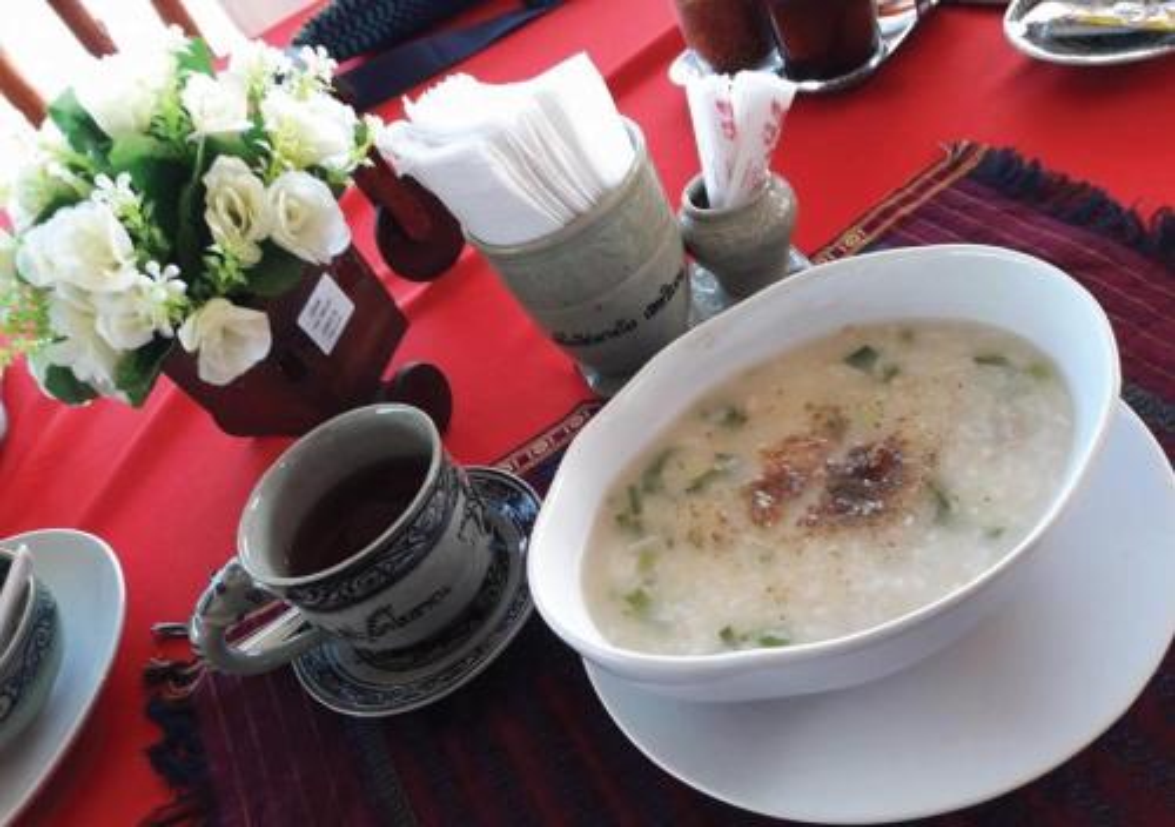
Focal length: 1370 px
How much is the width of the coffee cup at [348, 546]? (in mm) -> 75
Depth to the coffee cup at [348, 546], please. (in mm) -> 450
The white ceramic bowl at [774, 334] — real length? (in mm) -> 192
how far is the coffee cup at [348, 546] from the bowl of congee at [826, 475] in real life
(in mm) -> 157
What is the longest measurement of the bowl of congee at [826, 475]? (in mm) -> 191
